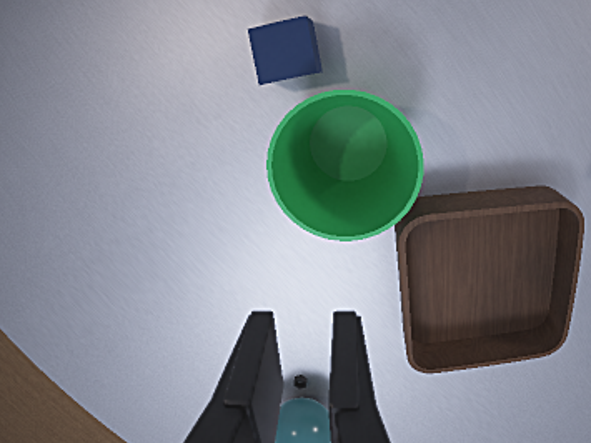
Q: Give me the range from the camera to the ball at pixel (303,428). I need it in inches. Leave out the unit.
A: 13.9
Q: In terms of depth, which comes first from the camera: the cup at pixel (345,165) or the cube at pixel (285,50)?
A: cube
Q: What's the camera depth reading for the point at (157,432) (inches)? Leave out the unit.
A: 18.6
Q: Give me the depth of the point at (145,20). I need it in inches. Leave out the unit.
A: 11.3
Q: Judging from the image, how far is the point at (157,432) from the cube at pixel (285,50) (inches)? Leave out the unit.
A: 18.8
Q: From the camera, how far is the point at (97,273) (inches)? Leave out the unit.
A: 15.2
